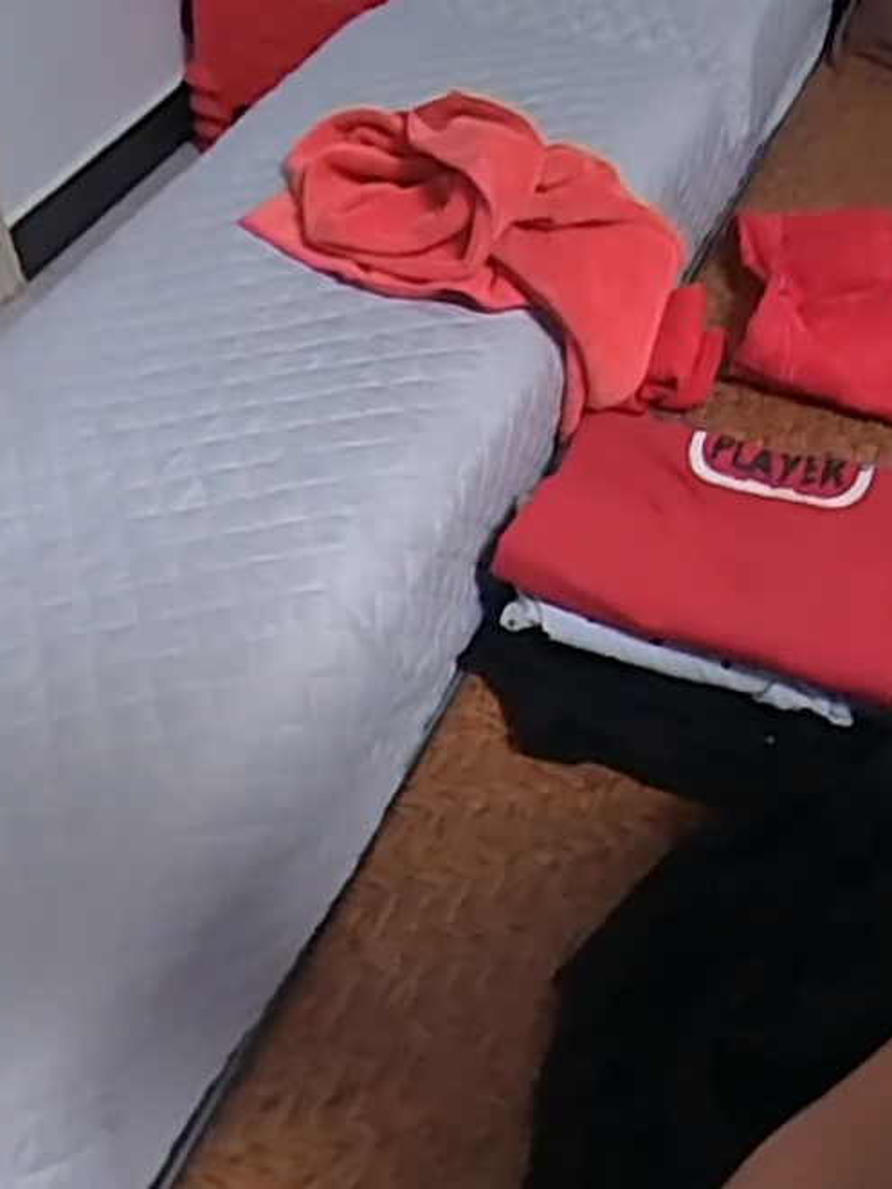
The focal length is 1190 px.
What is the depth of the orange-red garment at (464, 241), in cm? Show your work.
Endpoints: (301, 137), (654, 364)
Actual span ≈ 25.9 cm
Span in pixels = √((654 - 301)² + (364 - 137)²) = 420 px
Depth = focal length × actual span / span in pixels = 1190 × 25.9 / 420 = 73.4 cm
